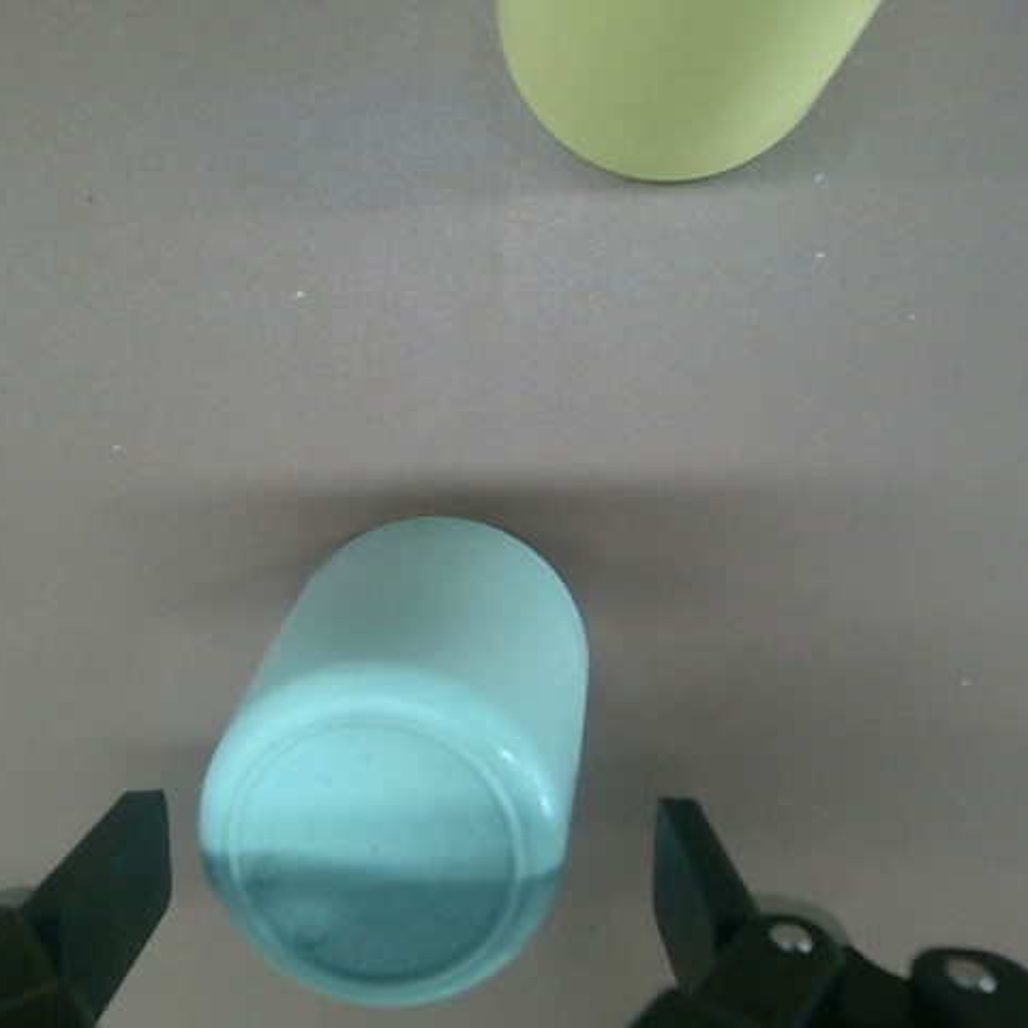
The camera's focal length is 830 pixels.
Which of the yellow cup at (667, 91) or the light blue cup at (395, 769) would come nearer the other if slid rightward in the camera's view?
The light blue cup

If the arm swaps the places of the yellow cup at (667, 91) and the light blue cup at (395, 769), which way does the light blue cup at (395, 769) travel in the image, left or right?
Right

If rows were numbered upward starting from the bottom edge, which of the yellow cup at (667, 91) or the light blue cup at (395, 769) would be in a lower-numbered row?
The light blue cup

